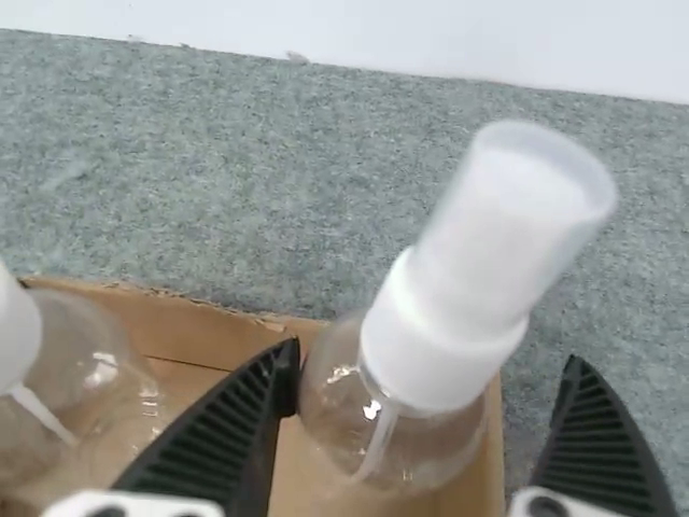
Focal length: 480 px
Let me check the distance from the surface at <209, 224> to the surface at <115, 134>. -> 9.6 cm
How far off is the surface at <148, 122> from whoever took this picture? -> 32.2 cm
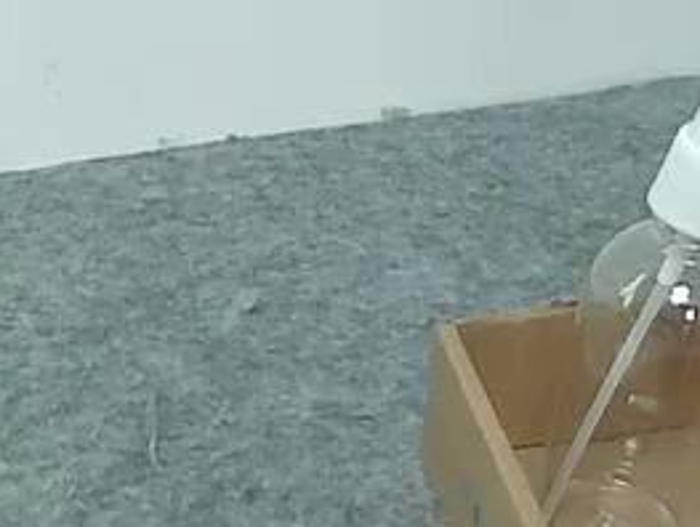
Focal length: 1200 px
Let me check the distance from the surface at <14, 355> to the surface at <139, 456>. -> 6.3 cm
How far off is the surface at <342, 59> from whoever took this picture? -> 51.0 cm
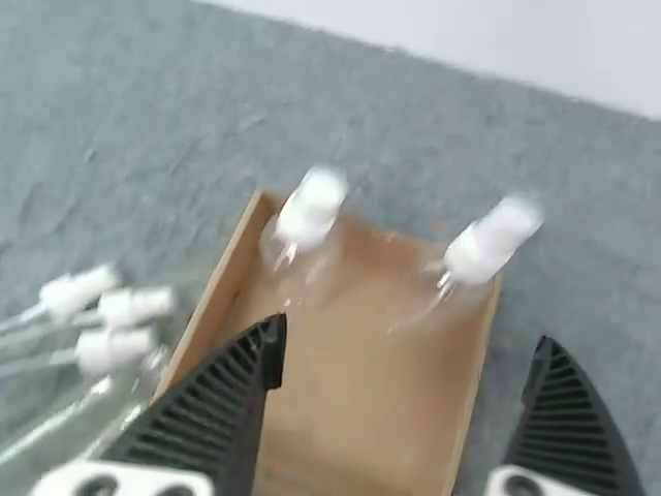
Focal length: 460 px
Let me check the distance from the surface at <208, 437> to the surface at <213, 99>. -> 38.2 cm
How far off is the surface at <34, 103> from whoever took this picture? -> 40.0 cm
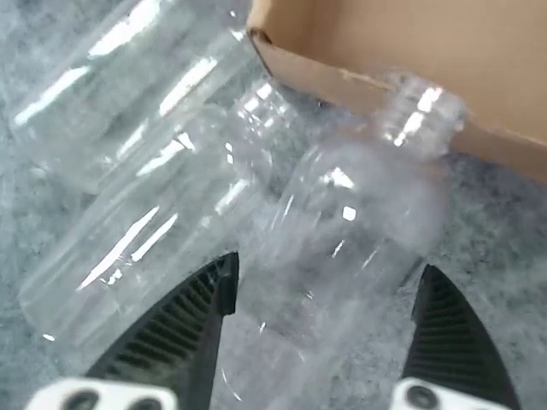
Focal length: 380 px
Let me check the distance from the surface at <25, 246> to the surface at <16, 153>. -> 4.2 cm
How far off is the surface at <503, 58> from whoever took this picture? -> 15.1 cm
